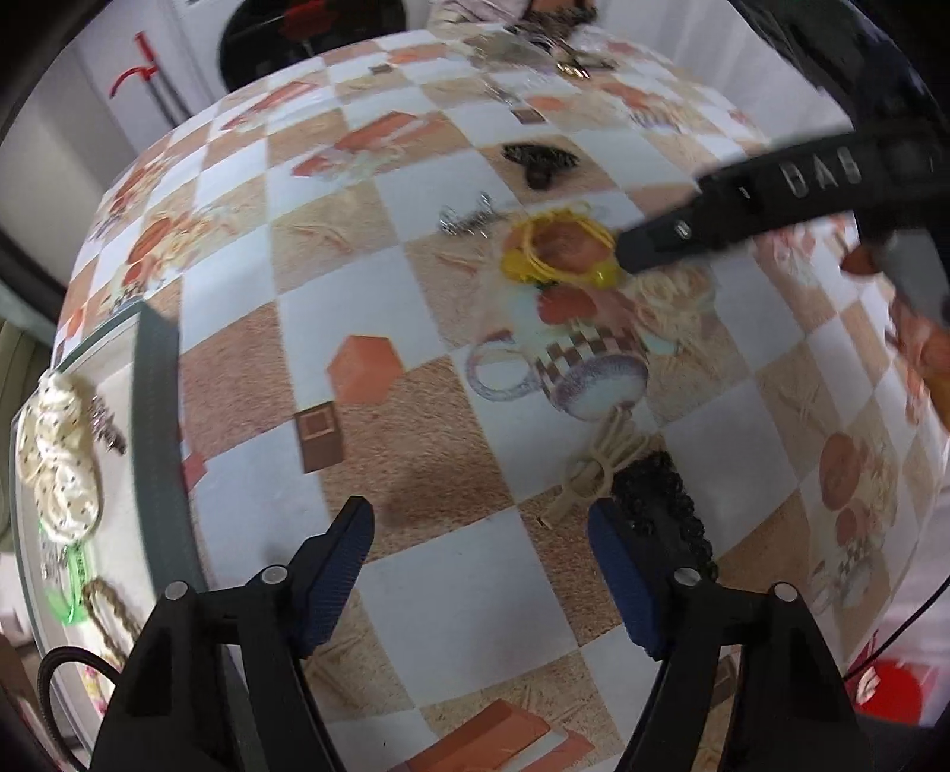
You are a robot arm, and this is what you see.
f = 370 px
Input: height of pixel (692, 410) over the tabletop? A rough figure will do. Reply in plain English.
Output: Pixel (692, 410) is 0 mm above the tabletop.
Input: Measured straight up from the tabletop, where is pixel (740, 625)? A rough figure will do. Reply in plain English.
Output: Relative to the tabletop, the height of pixel (740, 625) is 72 mm.
